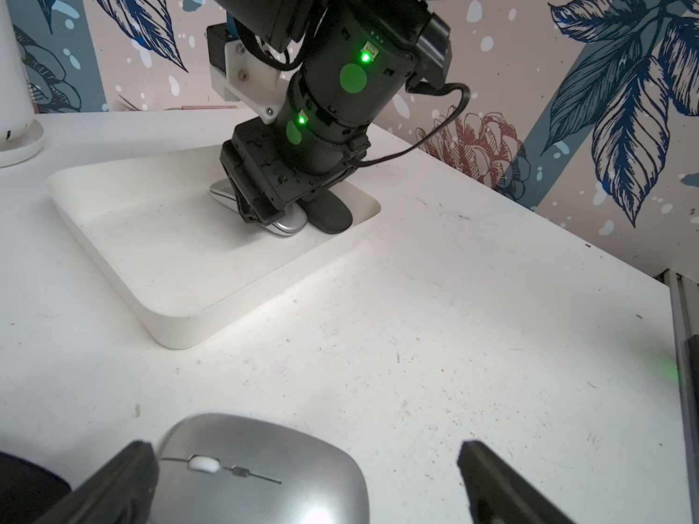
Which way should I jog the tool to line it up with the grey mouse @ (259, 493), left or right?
left
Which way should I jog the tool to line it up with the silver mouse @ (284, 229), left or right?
left
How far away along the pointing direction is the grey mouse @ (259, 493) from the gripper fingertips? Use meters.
0.027 m
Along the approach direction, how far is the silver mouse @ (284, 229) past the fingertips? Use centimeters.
24.7 cm
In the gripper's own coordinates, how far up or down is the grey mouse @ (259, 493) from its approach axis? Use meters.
down 0.065 m
